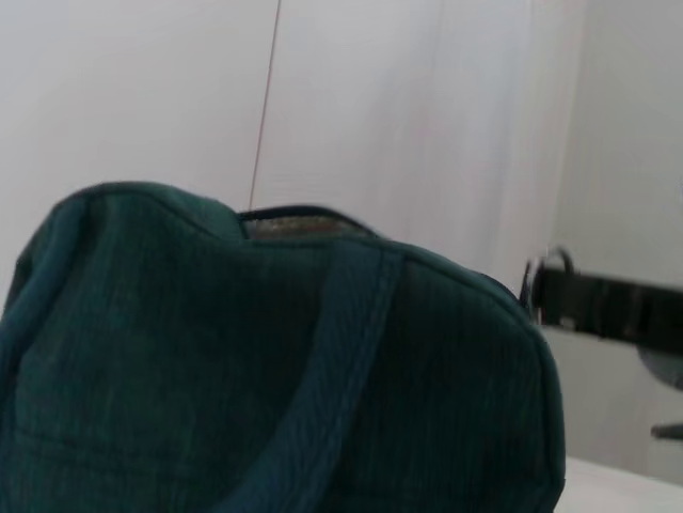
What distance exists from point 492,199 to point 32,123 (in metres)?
0.90

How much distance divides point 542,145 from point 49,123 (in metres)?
1.16

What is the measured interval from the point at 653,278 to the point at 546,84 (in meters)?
0.48

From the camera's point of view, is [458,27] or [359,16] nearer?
[359,16]

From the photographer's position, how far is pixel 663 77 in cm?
147.9

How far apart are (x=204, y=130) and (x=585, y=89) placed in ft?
4.03

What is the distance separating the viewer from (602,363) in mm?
1466

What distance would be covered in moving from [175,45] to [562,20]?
1.12m

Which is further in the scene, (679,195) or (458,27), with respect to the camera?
(679,195)

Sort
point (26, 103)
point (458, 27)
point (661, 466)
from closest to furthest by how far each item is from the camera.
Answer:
1. point (26, 103)
2. point (458, 27)
3. point (661, 466)

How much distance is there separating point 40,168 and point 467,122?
0.76 meters

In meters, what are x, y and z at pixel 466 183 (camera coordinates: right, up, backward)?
(0.224, 0.129, -1.100)

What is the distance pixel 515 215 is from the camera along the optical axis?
4.348ft

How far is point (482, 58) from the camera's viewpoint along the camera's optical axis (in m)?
1.09

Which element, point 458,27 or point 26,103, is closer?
point 26,103

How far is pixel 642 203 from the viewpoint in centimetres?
146.5

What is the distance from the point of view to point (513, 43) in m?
1.20

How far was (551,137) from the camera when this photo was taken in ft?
4.79

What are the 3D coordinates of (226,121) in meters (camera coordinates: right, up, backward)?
(-0.102, 0.131, -0.620)

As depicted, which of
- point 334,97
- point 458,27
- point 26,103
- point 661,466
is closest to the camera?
point 26,103

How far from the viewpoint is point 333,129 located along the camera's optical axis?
765 mm

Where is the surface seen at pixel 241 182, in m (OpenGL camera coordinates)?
(-0.092, 0.077, -0.646)

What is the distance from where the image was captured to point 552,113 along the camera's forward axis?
144.0cm
